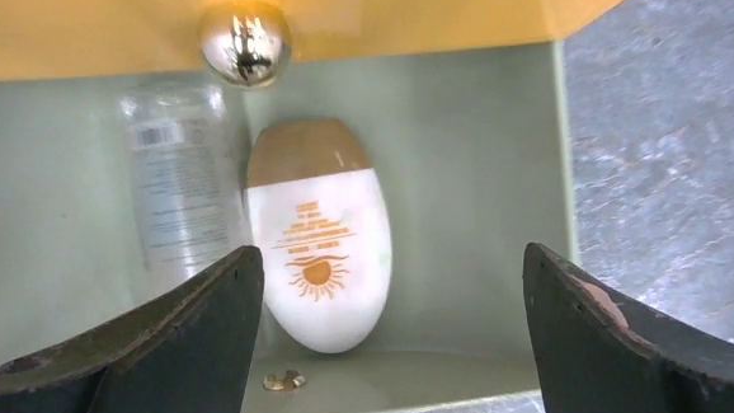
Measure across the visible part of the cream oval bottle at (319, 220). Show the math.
Actual span ≈ 10.0 cm
Opposite edges: (302, 121), (342, 351)
Span in pixels = √((342 - 302)² + (351 - 121)²) = 233 px
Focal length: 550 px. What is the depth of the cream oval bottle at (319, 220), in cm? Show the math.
Depth = focal length · actual span / span in pixels = 550 · 10.0 / 233 = 23.6 cm
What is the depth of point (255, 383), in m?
0.213
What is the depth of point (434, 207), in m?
0.277
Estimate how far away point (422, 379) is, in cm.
20.8
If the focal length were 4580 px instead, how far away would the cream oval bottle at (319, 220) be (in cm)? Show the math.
Depth = focal length · actual span / span in pixels = 4580 · 10.0 / 233 = 196.6 cm
